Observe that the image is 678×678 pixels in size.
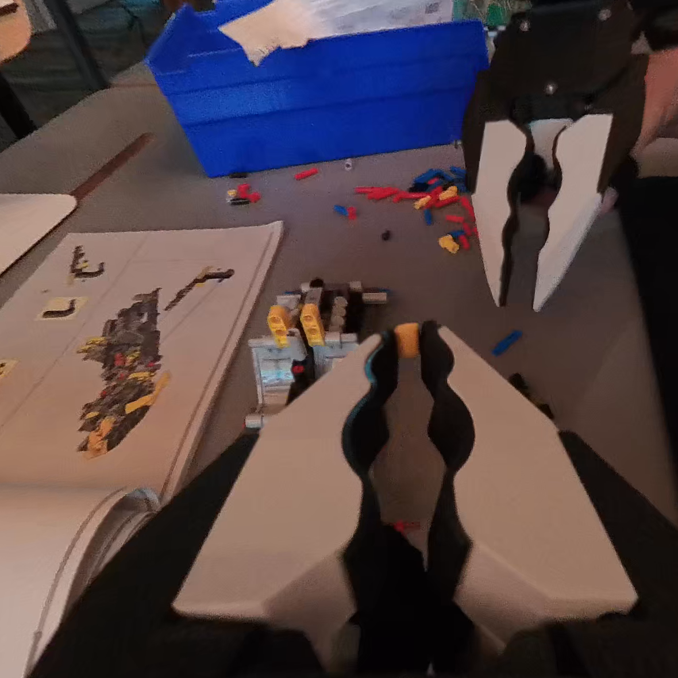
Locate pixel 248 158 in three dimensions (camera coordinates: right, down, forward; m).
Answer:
(-0.080, -0.168, 0.493)

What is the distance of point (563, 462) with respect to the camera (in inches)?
3.18

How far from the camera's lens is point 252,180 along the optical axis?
49.1 centimetres

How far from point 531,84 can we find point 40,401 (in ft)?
1.098

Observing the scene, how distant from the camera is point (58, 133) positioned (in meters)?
0.663

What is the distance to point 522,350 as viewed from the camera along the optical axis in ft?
0.878

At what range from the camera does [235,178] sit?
50.0 centimetres

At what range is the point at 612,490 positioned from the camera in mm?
73

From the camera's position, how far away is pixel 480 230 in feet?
0.839

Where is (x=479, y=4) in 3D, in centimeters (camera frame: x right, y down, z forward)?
(26.3, -59.2, 87.9)

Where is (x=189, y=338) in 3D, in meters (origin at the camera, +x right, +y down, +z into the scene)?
(-0.095, 0.004, 0.330)

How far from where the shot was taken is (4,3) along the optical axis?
43.9 centimetres

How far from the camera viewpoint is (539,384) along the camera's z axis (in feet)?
0.810
